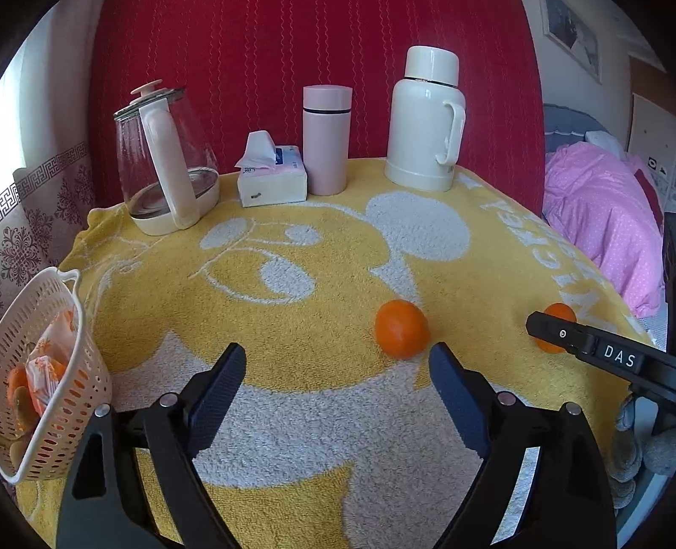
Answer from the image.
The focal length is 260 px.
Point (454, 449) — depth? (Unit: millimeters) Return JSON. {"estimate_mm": 124}
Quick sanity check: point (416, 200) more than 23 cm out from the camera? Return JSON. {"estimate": true}
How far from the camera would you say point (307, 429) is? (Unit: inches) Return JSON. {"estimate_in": 5.4}
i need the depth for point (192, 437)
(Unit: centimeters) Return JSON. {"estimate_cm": 5.9}
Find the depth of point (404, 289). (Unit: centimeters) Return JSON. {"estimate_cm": 23.0}
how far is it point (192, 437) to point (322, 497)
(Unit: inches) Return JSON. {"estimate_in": 3.7}
